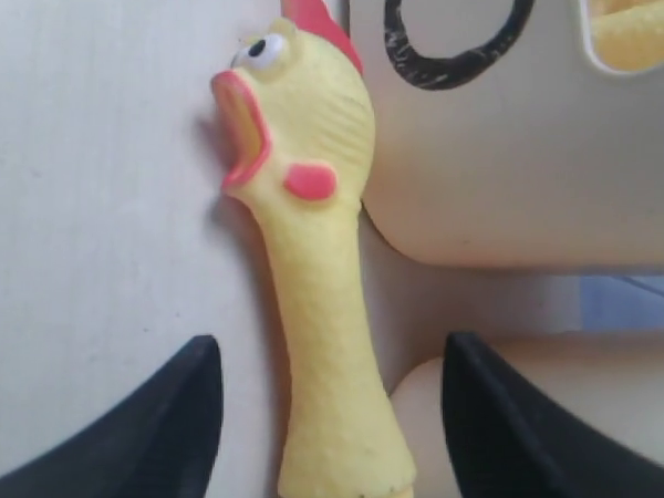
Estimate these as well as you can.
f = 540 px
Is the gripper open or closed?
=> The gripper is open, with a wide gap between its two dark fingers.
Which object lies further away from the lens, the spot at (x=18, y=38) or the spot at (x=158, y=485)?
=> the spot at (x=18, y=38)
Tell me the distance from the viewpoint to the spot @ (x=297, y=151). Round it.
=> 6 inches
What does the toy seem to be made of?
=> It seems to be made of soft rubber or vinyl.
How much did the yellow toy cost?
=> I can't tell its price from the photo.
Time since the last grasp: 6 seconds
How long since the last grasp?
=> 6 seconds.
